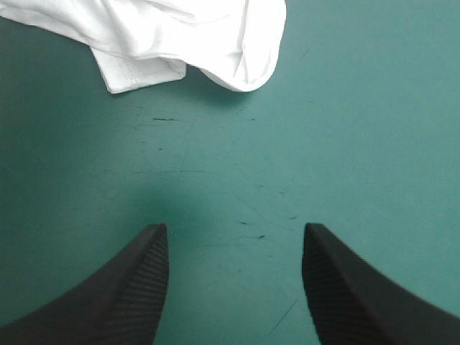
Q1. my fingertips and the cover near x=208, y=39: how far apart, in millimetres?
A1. Approximately 232 mm.

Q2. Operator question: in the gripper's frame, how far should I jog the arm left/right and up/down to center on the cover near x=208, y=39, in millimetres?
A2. 20 mm to the left, 58 mm up.

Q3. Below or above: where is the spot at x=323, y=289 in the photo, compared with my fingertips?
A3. Below.

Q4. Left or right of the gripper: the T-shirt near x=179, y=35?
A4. Left.

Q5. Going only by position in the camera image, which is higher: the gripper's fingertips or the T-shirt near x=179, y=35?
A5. The T-shirt near x=179, y=35.

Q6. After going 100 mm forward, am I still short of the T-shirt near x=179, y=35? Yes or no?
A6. Yes.

